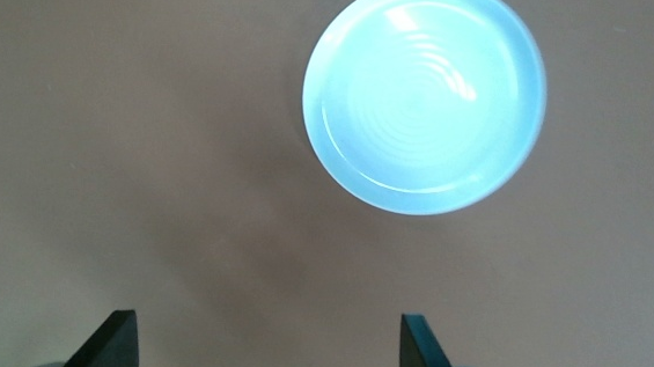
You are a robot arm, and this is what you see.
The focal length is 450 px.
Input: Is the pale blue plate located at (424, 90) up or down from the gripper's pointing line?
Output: up
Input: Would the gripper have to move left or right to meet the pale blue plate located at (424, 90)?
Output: right
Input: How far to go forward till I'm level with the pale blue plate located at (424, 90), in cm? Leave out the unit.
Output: 21.3
